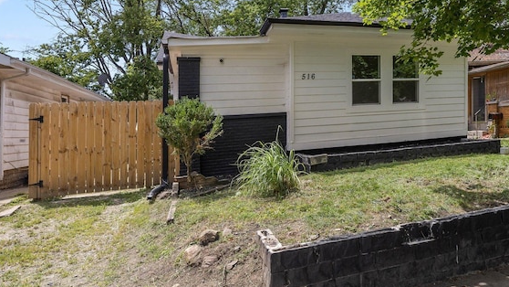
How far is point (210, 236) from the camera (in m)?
3.34
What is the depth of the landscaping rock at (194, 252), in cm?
317.6
